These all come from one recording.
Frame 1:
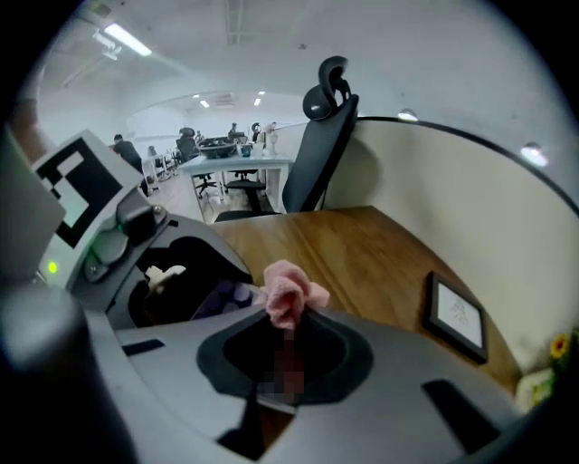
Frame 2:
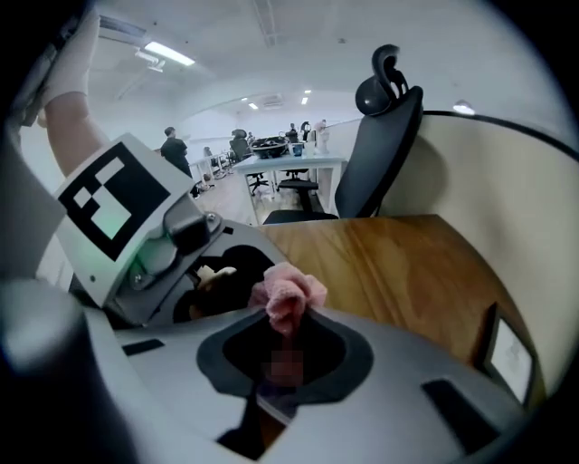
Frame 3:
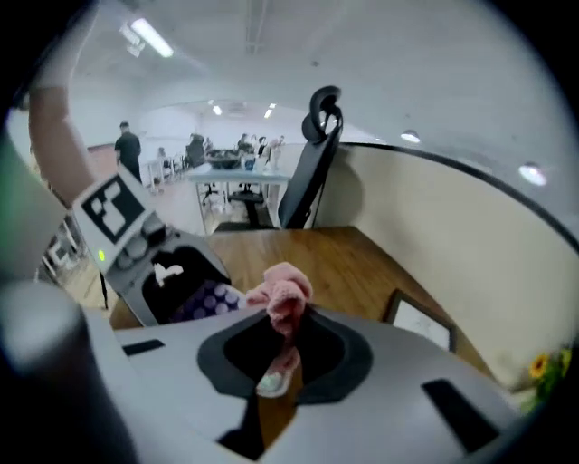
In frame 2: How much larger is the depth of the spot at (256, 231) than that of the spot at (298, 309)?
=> 4.1 cm
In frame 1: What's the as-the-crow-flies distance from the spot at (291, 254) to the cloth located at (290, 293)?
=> 11.7 cm
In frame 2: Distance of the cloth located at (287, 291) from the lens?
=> 8.5 cm
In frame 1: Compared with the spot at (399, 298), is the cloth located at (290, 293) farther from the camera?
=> No
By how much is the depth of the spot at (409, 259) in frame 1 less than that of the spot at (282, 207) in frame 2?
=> 182.4 cm
